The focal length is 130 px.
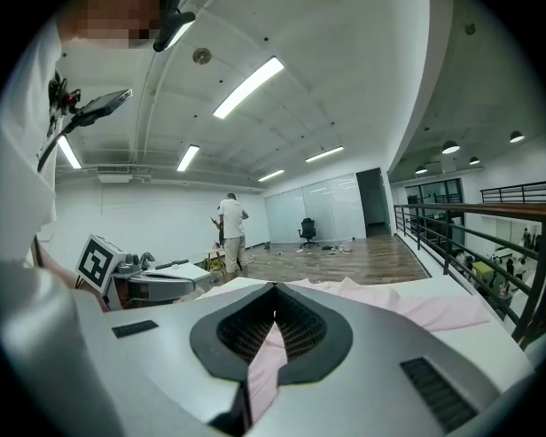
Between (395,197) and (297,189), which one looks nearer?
(395,197)

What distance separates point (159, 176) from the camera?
3170 mm

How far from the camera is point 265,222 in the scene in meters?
6.248

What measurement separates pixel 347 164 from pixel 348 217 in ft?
6.408

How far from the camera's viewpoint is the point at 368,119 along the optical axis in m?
2.478

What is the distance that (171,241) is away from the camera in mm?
3337

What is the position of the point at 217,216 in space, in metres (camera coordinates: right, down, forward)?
(-1.971, -0.063, 4.542)

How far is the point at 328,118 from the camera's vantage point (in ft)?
8.475

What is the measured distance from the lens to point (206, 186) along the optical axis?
430.6cm

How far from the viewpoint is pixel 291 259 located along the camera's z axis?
319.4 cm

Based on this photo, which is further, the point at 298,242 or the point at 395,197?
the point at 298,242

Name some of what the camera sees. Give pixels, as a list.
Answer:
- black railing (485, 247)

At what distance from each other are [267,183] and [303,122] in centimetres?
365.5

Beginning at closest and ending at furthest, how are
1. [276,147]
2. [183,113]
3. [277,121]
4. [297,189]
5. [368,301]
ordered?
[368,301]
[183,113]
[277,121]
[276,147]
[297,189]

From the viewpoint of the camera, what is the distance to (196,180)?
397.1 centimetres

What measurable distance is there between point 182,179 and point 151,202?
1169mm

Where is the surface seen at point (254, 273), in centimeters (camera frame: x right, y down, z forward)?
(-36.4, 109.8, 253.4)

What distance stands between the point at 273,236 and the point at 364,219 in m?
3.931
